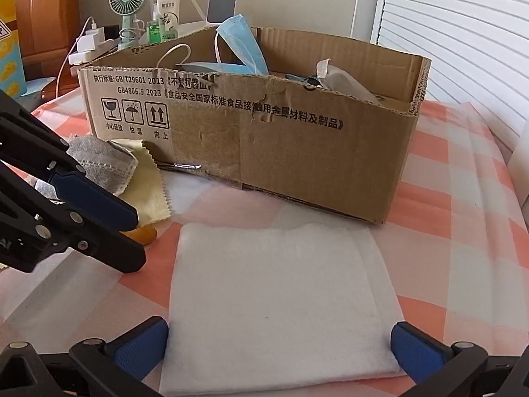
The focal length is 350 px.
What's the depth to the white folded cloth at (278, 295)? -> 16.7 centimetres
What's the white folded cloth at (278, 295)'s width? -> 11.4 centimetres
